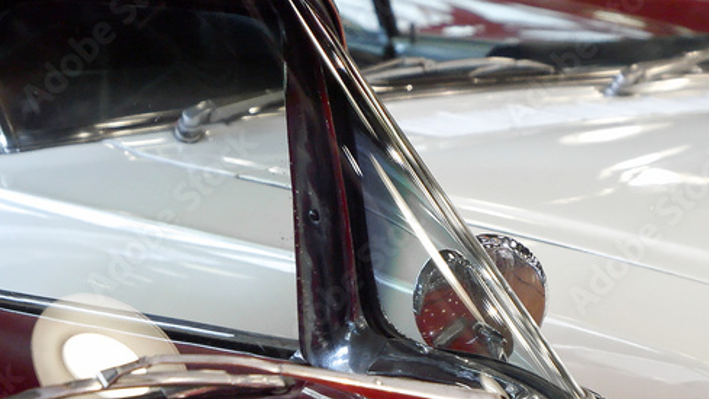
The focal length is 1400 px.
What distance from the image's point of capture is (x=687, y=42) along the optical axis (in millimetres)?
3147

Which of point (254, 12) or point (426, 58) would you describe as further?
point (426, 58)

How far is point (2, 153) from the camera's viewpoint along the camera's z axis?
6.59ft

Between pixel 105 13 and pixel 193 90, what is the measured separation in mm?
399

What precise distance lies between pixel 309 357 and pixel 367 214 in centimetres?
18

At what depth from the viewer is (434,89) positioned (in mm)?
2814

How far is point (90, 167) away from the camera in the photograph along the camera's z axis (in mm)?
2218

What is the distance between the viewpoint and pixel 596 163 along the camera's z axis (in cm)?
254

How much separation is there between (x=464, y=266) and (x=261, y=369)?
0.35 m

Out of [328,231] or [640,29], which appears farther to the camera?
[640,29]

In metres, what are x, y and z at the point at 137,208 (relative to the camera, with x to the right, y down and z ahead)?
(-0.32, 0.01, 2.11)

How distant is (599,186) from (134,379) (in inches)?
50.8

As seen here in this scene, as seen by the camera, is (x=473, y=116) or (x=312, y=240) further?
(x=473, y=116)

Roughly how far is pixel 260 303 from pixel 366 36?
1470 millimetres

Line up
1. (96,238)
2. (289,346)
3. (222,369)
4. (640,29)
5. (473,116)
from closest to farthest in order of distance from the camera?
(222,369) → (289,346) → (96,238) → (473,116) → (640,29)

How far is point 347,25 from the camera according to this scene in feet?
10.1

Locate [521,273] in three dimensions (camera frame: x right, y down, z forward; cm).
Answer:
(21, 10, 179)

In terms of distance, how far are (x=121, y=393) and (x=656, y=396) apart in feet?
3.22

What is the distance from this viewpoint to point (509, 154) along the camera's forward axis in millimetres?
2570

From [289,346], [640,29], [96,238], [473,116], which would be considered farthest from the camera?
[640,29]

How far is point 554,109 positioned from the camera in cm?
281

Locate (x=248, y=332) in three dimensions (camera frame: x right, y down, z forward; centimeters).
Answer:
(-12, 16, 167)

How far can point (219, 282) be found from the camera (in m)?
1.78
